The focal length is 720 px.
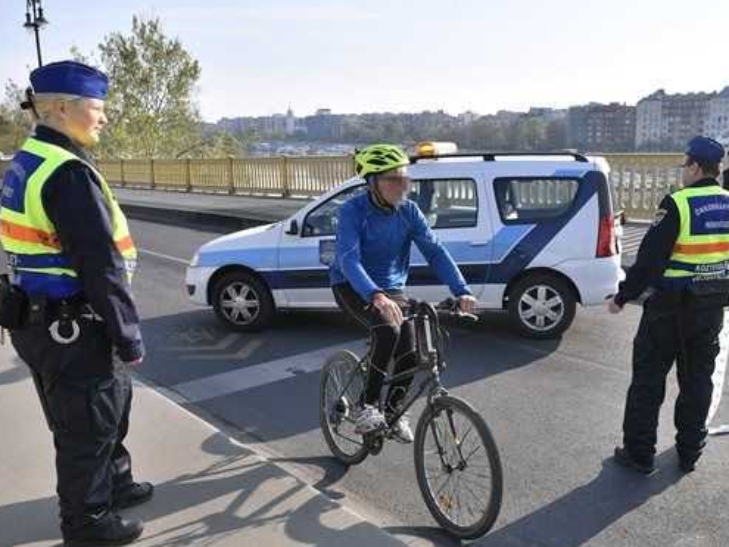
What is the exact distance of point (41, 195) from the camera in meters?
2.88

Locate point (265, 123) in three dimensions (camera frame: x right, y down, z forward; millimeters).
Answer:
(-9360, -14264, 69169)

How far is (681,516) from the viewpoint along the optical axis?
12.1 feet

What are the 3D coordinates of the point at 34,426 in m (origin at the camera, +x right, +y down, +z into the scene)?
(-2.14, 0.99, 4.74)

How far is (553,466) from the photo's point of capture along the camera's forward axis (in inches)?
171

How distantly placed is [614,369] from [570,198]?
71.6 inches

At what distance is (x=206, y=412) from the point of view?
548cm

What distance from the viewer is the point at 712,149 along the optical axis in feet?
13.1

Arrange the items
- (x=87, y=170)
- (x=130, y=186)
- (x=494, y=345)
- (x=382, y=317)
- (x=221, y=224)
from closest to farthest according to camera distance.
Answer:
(x=87, y=170) < (x=382, y=317) < (x=494, y=345) < (x=221, y=224) < (x=130, y=186)

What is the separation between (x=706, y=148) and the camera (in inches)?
157

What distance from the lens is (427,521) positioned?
147 inches

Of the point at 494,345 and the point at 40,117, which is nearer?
the point at 40,117

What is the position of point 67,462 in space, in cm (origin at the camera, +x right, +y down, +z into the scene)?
(-127, 80, 312)

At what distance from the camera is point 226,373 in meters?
6.41

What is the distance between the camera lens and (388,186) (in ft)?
11.9

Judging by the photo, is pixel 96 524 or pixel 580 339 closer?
pixel 96 524

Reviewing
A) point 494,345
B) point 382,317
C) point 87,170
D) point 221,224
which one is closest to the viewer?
point 87,170

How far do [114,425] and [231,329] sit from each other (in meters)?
4.76

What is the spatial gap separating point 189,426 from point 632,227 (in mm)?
10977

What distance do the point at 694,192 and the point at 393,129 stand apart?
1292cm

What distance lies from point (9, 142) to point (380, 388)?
7202 cm

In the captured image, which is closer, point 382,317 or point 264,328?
point 382,317

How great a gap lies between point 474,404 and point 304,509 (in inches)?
85.4
